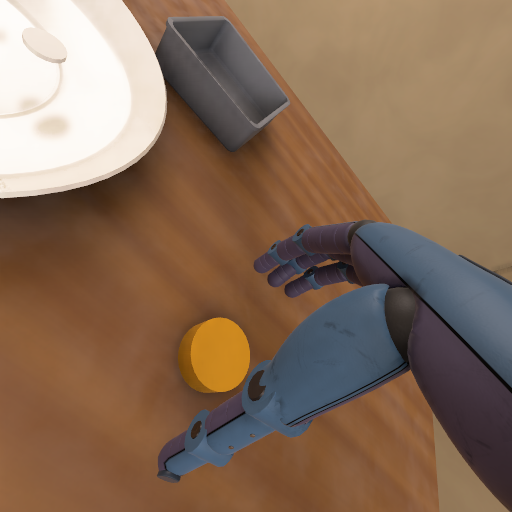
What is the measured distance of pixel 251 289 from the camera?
25.0 cm

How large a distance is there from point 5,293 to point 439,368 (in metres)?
0.187

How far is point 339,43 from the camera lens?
139.9 centimetres

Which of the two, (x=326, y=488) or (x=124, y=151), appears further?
(x=326, y=488)

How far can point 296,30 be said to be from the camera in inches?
56.39

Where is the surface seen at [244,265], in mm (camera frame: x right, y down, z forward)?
(-11, 9, 256)

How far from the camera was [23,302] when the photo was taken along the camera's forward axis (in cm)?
14.3

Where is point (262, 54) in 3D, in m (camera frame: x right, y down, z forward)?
(0.011, -0.349, 0.473)

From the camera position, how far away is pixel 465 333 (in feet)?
0.202

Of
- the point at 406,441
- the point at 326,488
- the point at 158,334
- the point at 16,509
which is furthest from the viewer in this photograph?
the point at 406,441

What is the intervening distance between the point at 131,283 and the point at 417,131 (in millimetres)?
1787

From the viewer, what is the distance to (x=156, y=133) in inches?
7.77

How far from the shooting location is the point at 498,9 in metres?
1.138

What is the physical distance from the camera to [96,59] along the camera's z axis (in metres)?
0.217

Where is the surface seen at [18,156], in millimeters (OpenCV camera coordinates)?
(-134, -56, 154)

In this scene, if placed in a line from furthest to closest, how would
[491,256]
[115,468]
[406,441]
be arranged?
[491,256], [406,441], [115,468]

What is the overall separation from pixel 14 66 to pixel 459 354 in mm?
277

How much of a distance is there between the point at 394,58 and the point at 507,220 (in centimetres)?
113.5

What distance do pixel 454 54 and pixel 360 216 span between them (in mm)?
1379

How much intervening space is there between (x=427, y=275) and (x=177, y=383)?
16.0 centimetres

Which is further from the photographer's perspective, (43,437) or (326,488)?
(326,488)

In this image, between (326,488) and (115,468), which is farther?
(326,488)

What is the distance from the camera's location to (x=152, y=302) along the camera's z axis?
0.187 meters
